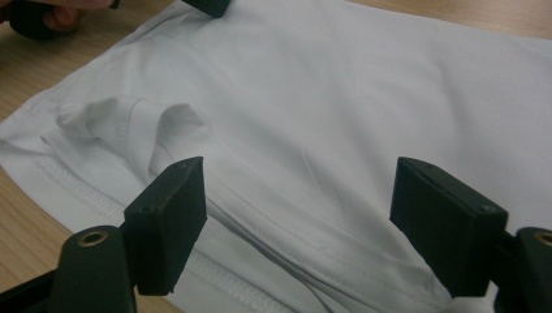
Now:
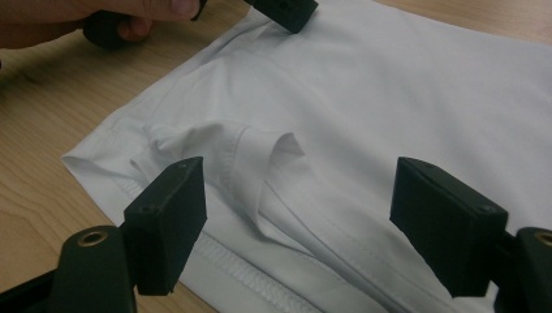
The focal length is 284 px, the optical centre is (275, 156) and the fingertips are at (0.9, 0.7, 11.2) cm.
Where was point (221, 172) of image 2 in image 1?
[120, 141]
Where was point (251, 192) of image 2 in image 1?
[144, 156]
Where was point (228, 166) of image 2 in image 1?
[124, 135]
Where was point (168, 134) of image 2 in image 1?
[72, 111]
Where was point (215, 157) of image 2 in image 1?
[116, 129]
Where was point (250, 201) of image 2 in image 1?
[144, 164]
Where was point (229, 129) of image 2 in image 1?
[123, 102]
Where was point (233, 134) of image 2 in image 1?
[126, 106]
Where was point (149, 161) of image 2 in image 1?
[59, 137]
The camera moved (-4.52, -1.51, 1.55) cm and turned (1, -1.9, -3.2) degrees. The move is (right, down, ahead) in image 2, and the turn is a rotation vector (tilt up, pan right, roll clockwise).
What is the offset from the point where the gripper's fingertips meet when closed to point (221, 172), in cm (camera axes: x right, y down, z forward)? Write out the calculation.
Same point in image 1: (120, 141)
Lens distortion: small
With the camera's turn undone = (120, 141) rotated by (-1, 1.9, 3.2) degrees = (133, 138)
Shift in x = 133 − 221 = -88 px
Pixels from centre = 133 − 275 = -142 px
Depth = (focal length × move right − pixels from centre × move ahead) / shift = (284 × (-4.52) − (-142) × 1.55) / (-88) = (-1283.68 − (-220.1)) / (-88) = -1063.58 / (-88) = 12.1 cm
Right of the camera = (x − centre x) × depth / focal length = (221 − 275) × 12.1 / 284 = -2.3 cm
Down from the camera = (y − centre y) × depth / focal length = (172 − 156) × 12.1 / 284 = 0.7 cm
From the fingertips = (right, down, depth) − fingertips = (-2.3, 0.7, 12.1) − (0.9, 0.7, 11.2) = (-3.2, 0.0, 0.9) cm
Is that point where the fingertips would close? maybe
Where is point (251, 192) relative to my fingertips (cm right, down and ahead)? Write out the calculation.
Same point in image 1: (144, 156)
Lens distortion: small
With the camera's turn undone = (144, 156) rotated by (-1, 1.9, 3.2) degrees = (155, 154)
Shift in x = 155 − 251 = -96 px
Pixels from centre = 155 − 275 = -120 px
Depth = (focal length × move right − pixels from centre × move ahead) / shift = (284 × (-4.52) − (-120) × 1.55) / (-96) = (-1283.68 − (-186)) / (-96) = -1097.68 / (-96) = 11.4 cm
Right of the camera = (x − centre x) × depth / focal length = (251 − 275) × 11.4 / 284 = -1.0 cm
Down from the camera = (y − centre y) × depth / focal length = (192 − 156) × 11.4 / 284 = 1.4 cm
From the fingertips = (right, down, depth) − fingertips = (-1.0, 1.4, 11.4) − (0.9, 0.7, 11.2) = (-1.9, 0.7, 0.2) cm
Is that point where the fingertips would close? yes
